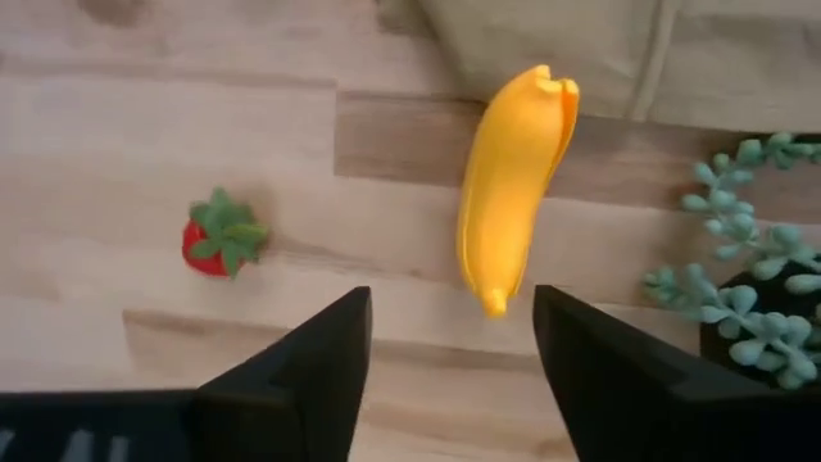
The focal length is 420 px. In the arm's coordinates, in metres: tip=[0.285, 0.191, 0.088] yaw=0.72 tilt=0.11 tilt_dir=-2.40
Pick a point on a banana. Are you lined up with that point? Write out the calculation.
Banana: pixel (516, 177)
Spot straight below the gripper: (462, 220)
Error right in the picture ~ 0.021 m
Error up in the picture ~ 0.019 m
Picture right, in the arm's axes = (cos(yaw), sin(yaw)) = (cos(0.72), sin(0.72)) = (0.752, 0.659)
Picture up, in the arm's axes = (-sin(yaw), cos(yaw)) = (-0.659, 0.752)
Move = error right * picture right + error up * picture up = 0.021 * (0.752, 0.659) + 0.019 * (-0.659, 0.752) = (0.003, 0.028) m
Target = tip + move = (0.285, 0.191) + (0.003, 0.028) = (0.288, 0.219) m
Distance to move = sqrt(0.003**2 + 0.028**2) = 0.028 m
Lined up (within 0.02 m)? 0.028 >= 0.02, so no
